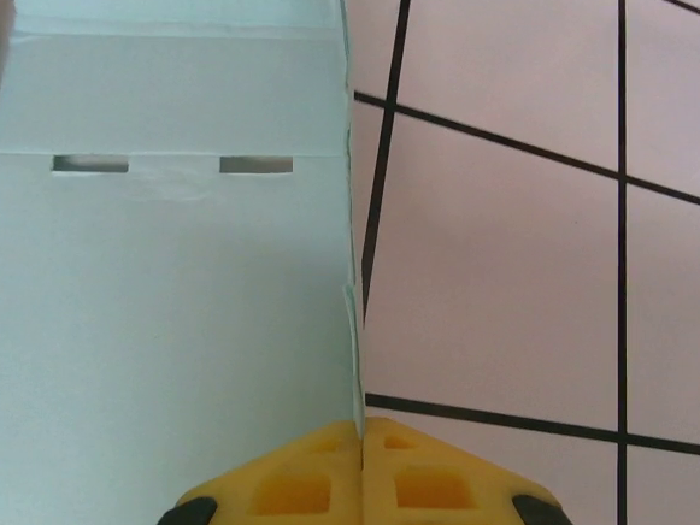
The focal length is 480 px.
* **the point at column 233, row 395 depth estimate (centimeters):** 12.9
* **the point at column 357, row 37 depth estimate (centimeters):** 17.2
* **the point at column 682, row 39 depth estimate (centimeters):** 22.0
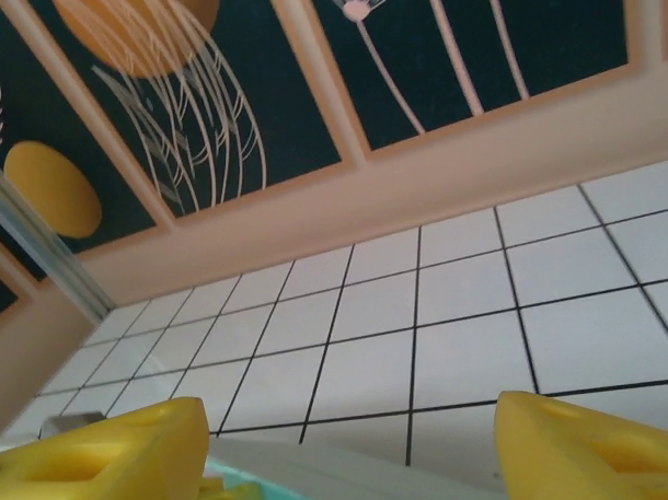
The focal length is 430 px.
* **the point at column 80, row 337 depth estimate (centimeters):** 82.1
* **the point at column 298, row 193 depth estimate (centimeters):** 64.7
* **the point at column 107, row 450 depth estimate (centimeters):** 7.0
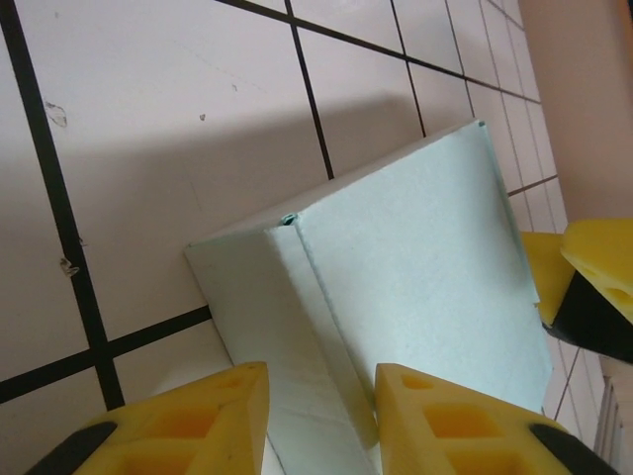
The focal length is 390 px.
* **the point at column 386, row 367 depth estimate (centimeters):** 8.7
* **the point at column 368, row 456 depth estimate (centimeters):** 9.0
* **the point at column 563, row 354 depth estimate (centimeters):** 39.5
